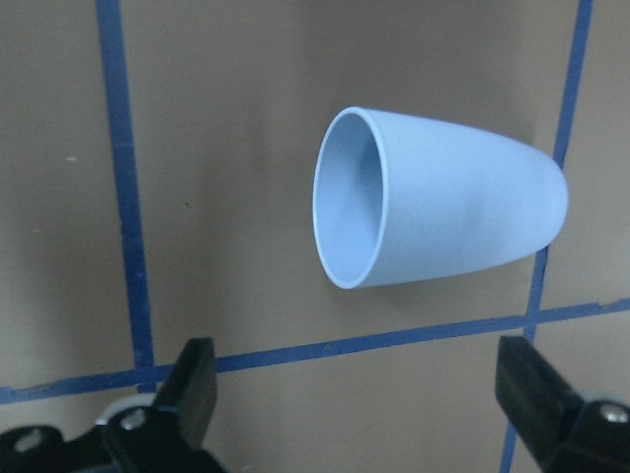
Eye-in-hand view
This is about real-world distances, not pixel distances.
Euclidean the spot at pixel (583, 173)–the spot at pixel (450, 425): 185 mm.
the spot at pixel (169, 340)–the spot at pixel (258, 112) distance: 127 mm.
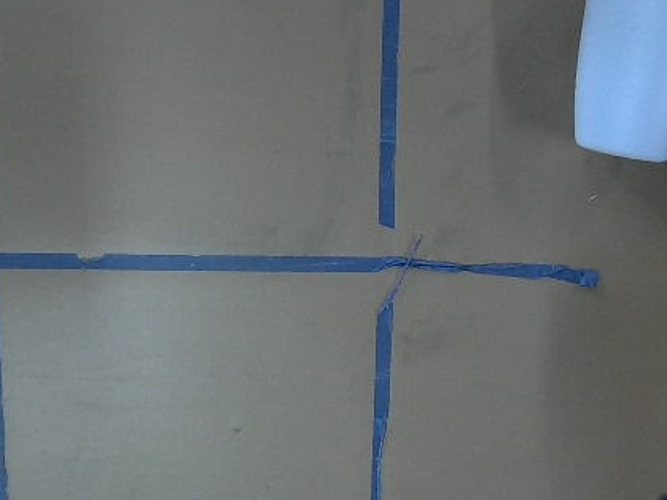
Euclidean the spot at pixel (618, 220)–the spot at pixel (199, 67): 274 mm.
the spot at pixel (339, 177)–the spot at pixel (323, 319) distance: 90 mm.
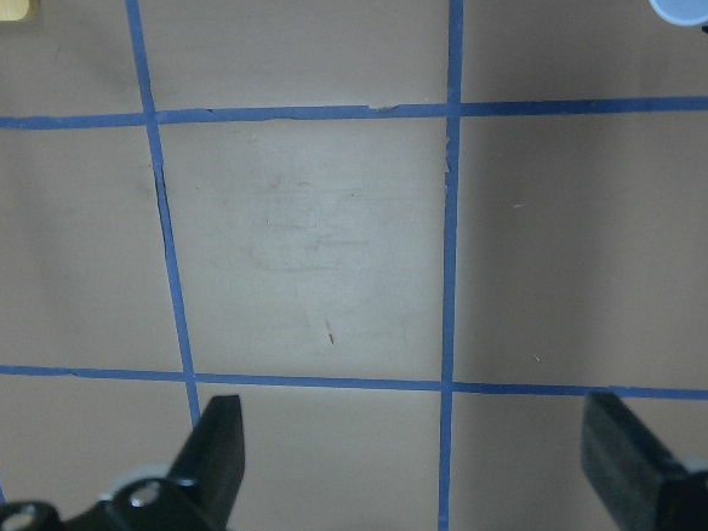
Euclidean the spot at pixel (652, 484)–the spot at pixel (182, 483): 90 mm.
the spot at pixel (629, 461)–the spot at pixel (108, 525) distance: 99 mm.
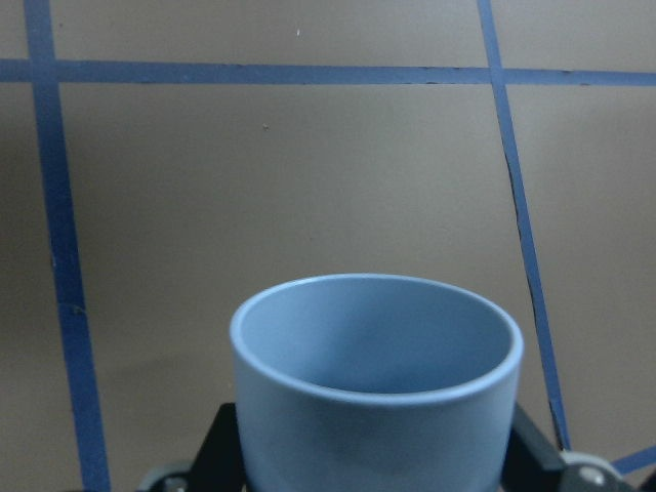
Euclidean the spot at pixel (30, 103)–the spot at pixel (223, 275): 107 mm.
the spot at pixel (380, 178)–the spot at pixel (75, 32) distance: 155 mm.
